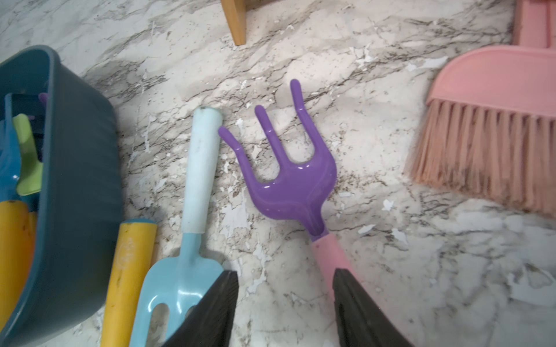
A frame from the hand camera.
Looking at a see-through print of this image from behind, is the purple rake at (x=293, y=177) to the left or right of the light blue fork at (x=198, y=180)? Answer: left
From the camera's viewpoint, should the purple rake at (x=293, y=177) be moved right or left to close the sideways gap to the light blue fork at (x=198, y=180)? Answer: left
